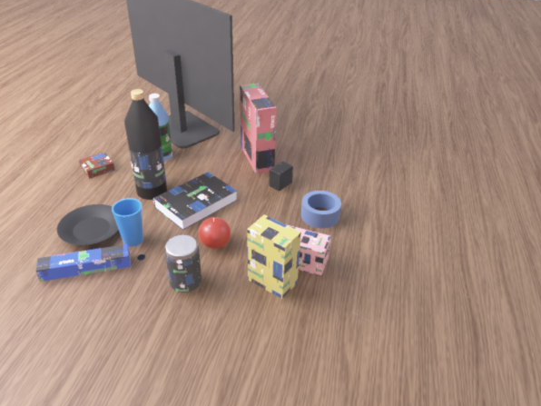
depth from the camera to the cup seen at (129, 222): 1.175 m
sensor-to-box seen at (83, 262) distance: 1.131 m
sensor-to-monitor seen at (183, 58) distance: 1.516 m
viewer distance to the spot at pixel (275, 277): 1.082 m
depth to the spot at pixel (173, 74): 1.549 m
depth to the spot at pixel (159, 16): 1.523 m
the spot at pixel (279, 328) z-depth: 1.044 m
